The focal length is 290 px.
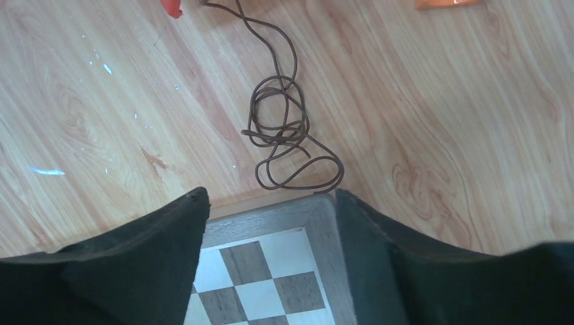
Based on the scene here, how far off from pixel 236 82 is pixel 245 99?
0.042 ft

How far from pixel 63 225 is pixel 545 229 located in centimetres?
37.1

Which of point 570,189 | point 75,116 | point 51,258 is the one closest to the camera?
point 51,258

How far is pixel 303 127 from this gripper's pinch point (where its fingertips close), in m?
0.066

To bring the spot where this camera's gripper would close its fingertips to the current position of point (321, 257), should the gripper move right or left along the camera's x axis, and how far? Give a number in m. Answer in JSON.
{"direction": "right", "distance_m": 0.031}

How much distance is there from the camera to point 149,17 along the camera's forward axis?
195mm

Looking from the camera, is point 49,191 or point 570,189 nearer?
point 570,189

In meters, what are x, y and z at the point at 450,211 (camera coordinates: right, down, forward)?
(0.114, 0.035, 0.197)

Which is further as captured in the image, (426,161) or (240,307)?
(240,307)

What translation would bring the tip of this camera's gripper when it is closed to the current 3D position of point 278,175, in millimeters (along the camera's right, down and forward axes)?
(2, -8, 60)

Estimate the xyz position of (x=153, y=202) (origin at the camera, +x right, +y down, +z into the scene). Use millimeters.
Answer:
(-104, 33, 231)

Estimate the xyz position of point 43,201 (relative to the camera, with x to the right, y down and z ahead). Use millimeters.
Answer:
(-207, 35, 247)

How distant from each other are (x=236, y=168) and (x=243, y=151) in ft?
0.048

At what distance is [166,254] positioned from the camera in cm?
9.4

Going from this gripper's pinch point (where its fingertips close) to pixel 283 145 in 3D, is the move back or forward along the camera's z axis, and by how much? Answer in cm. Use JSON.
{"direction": "forward", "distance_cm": 5.4}

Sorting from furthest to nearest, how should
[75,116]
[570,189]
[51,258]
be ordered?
[75,116] → [570,189] → [51,258]

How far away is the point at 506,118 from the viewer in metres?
0.178

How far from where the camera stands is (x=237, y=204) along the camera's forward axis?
21.5 cm

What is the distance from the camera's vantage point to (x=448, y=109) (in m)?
0.182

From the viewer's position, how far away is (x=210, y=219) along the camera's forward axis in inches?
7.90

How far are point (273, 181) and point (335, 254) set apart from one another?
0.066 meters

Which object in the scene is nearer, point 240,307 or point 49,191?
point 240,307

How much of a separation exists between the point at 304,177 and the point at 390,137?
6.4 centimetres

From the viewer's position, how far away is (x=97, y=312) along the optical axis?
0.063 m

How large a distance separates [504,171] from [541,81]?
57 mm

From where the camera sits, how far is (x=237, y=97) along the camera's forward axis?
0.200m

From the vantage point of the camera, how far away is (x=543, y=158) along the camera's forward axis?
18.0 centimetres
